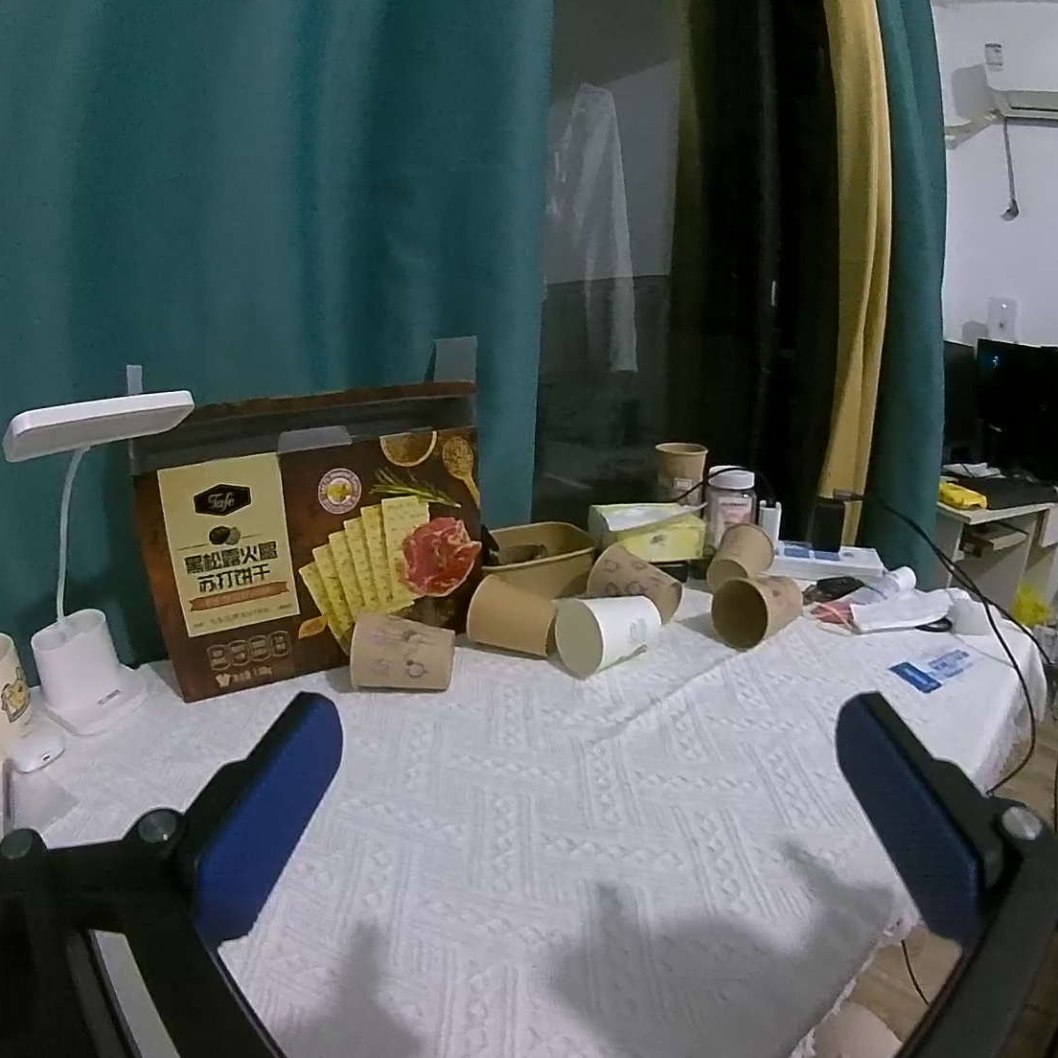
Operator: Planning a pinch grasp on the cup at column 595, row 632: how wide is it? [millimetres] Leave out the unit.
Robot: 59
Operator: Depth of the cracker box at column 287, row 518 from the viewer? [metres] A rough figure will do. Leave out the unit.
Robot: 0.46
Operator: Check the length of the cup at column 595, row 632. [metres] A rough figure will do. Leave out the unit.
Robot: 0.09
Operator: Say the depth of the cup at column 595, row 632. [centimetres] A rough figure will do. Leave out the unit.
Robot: 51
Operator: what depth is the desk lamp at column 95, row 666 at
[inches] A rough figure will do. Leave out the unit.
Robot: 15
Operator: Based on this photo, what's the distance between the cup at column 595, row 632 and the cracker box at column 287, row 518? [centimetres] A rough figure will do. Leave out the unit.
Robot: 29
